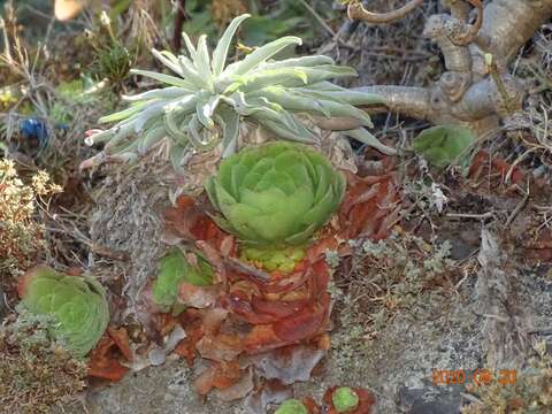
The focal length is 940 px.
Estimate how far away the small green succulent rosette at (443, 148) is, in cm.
236.3
